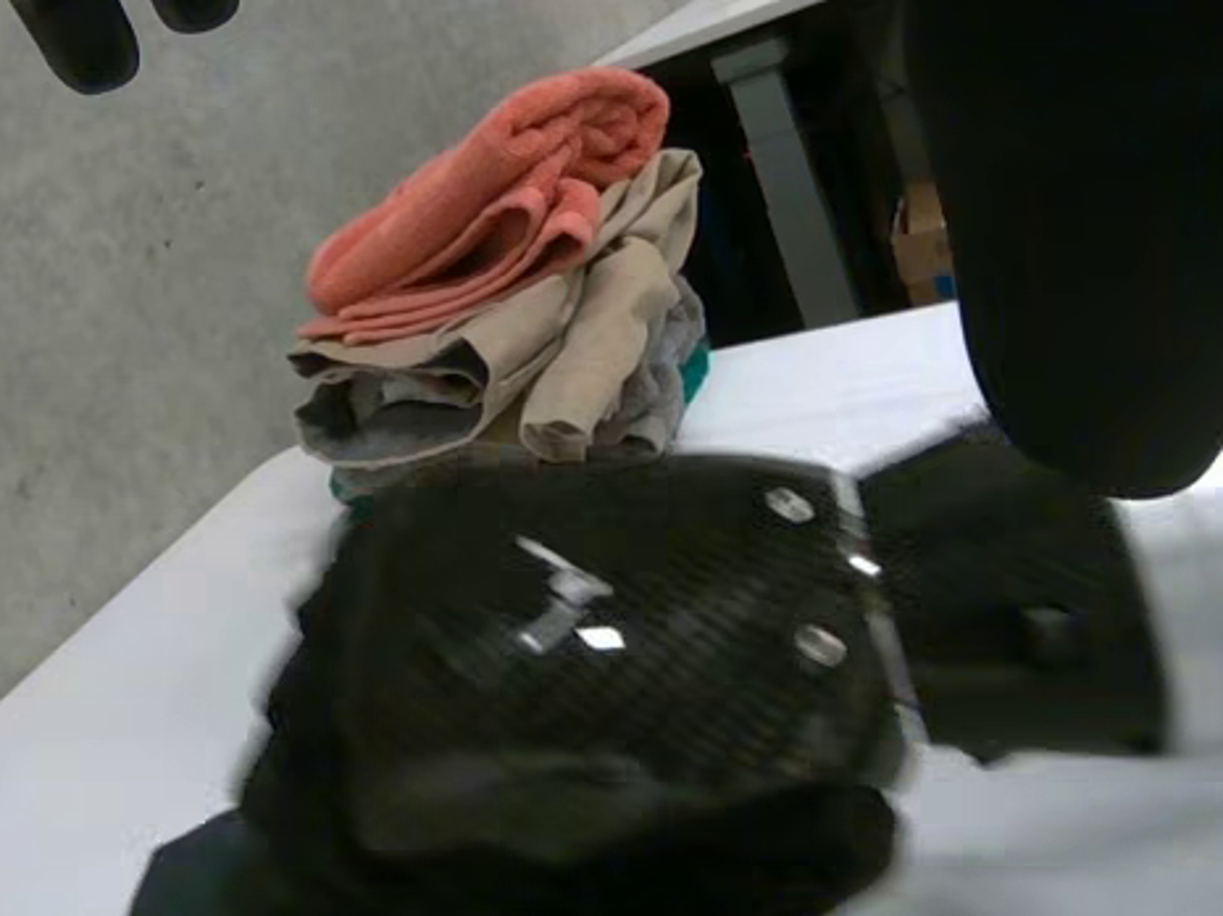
(1) The orange towel at (495, 214) — how long is it in centimeters?
Solution: 23
